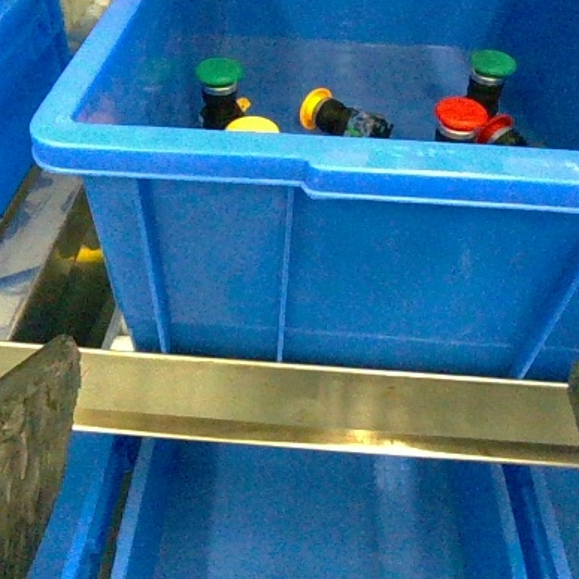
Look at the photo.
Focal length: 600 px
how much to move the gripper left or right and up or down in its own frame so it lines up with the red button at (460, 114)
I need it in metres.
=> 0.149 m to the right and 0.090 m down
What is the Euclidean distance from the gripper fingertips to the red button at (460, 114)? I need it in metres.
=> ~0.421 m
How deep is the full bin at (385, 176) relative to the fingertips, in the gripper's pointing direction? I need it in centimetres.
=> ~12.9 cm
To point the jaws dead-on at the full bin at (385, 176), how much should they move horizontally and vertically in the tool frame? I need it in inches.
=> 1.5 in to the right and 1.1 in down
